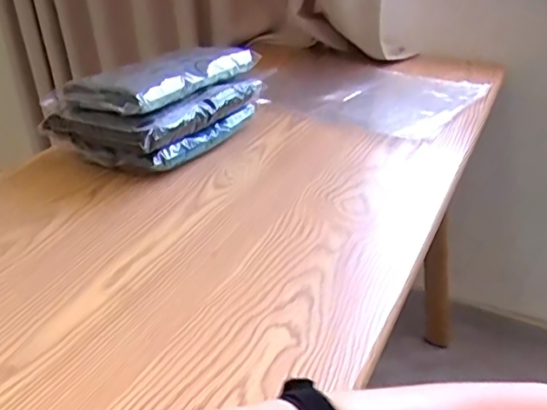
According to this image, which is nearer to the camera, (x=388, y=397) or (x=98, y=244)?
(x=388, y=397)

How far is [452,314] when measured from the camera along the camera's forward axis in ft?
5.21

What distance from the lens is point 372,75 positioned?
1.20 meters

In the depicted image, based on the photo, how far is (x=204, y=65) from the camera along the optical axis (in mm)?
799

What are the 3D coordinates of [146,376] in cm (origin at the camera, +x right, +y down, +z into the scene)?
(-10.8, 14.6, 46.8)

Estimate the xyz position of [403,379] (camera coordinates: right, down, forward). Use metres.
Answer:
(0.339, 0.454, 1.432)

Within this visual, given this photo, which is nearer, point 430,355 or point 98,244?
point 98,244

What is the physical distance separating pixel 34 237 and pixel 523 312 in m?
1.31

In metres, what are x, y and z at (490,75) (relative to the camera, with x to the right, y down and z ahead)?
(0.425, -0.254, 1.073)

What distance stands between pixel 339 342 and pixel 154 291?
193mm

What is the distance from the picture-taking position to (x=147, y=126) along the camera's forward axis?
2.285 feet

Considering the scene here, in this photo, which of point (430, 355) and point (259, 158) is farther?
point (430, 355)

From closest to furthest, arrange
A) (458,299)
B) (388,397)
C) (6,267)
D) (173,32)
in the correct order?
(388,397)
(6,267)
(173,32)
(458,299)

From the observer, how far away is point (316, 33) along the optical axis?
127.4 centimetres

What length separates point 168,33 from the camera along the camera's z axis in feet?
4.64

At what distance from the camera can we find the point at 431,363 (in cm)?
148.9

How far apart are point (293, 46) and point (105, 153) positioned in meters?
0.71

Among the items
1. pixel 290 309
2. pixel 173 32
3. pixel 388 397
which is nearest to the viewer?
pixel 388 397

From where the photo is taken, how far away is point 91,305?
1.770 ft

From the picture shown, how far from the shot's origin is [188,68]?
77.9 centimetres

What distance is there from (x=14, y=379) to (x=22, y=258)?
0.17 meters

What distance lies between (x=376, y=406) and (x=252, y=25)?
118.8cm

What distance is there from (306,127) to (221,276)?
45.4 centimetres
